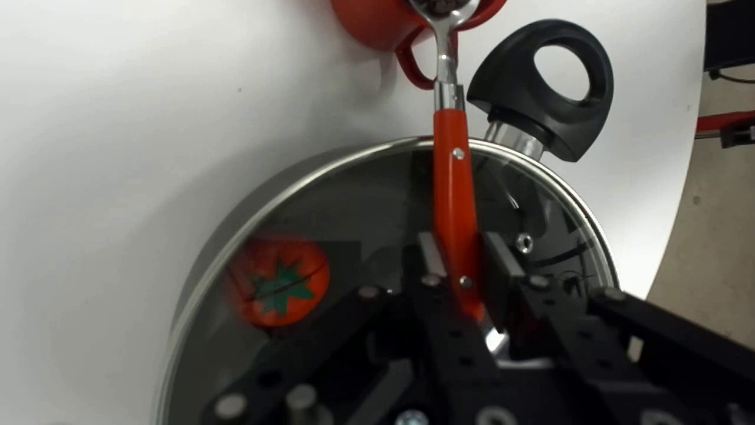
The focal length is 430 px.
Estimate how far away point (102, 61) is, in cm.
23.5
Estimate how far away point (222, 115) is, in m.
0.260
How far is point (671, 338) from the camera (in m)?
0.105
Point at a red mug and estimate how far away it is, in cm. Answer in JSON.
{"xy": [381, 22], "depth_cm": 24.2}
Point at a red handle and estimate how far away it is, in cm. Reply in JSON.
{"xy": [457, 234], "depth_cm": 16.7}
